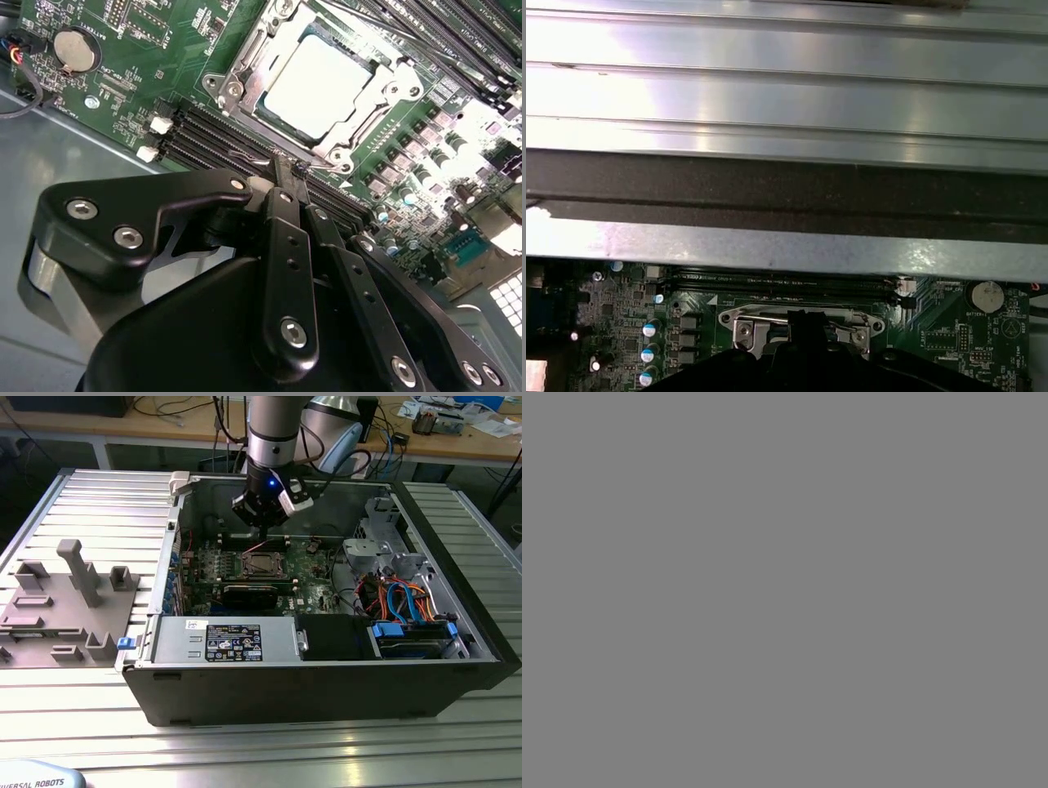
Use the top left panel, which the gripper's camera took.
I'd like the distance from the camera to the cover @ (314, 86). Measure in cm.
16.5 cm

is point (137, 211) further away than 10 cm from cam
no

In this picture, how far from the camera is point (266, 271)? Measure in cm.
7.8 cm

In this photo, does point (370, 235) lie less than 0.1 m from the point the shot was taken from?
no

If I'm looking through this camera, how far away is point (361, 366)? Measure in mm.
68 mm

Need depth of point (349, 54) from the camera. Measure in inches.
6.3 in

